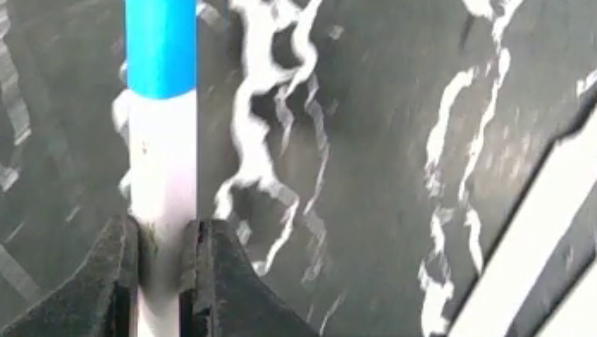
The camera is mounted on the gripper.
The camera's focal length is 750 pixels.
**Question:** From the camera's point of view, which is nearer: the white pen at (x=162, y=165) or the point at (x=31, y=112)?
**Answer:** The white pen at (x=162, y=165)

**Question:** Estimate, in the real 3D scene, the distance from the point at (x=434, y=171) to the white pen at (x=162, y=165).
**Answer:** About 10.2 centimetres

**Question:** Give me the range from the camera to the point at (x=274, y=184).
**Answer:** About 22.1 centimetres

**Question:** I want to know how far the point at (x=374, y=7) is from the camera.
**Answer:** About 20.0 centimetres

**Question:** What's the as-the-crow-flies distance from the point at (x=279, y=198) to the point at (x=274, y=184)?
**Answer:** About 0.5 centimetres

**Question:** Taking depth into account, what's the distance between the point at (x=308, y=131) and the point at (x=374, y=7)?
**Answer:** About 3.9 centimetres

**Question:** what is distance of the point at (x=575, y=241) to the camera
**Answer:** About 21.9 centimetres

**Question:** What distance separates the point at (x=308, y=131) from the camera?
**Answer:** About 21.4 centimetres

